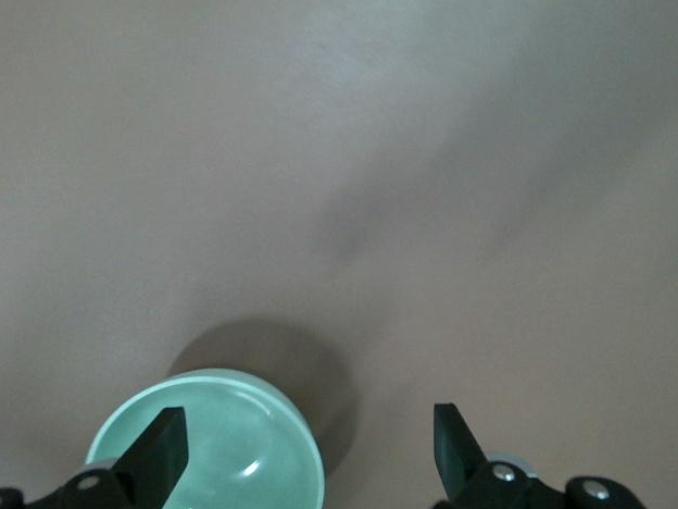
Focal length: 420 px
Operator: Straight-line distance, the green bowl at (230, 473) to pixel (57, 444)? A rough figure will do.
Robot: Measured point to point, the green bowl at (230, 473) and pixel (57, 444) are 0.12 meters apart.
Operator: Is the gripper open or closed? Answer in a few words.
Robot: It is open.
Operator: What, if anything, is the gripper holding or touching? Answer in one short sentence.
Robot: The gripper isn't holding anything, though its left finger overlaps the bowl in view and may be touching it.
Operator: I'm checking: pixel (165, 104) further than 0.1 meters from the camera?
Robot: Yes
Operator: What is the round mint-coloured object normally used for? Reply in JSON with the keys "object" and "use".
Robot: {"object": "bowl", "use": "holding or serving food"}
